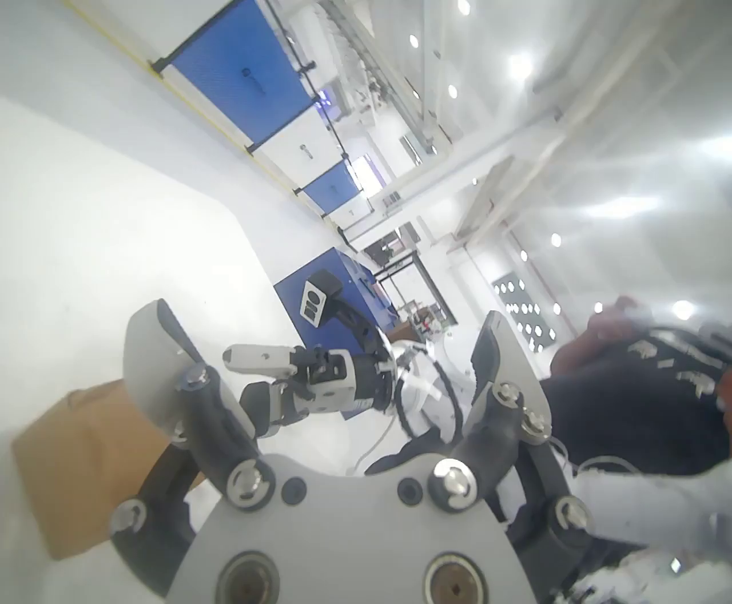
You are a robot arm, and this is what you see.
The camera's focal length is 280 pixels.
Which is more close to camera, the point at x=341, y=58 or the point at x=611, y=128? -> the point at x=611, y=128
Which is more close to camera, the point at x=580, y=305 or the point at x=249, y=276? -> the point at x=249, y=276
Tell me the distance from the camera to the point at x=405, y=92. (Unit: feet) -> ~18.1 feet
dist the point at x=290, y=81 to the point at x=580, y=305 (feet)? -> ~21.7 feet
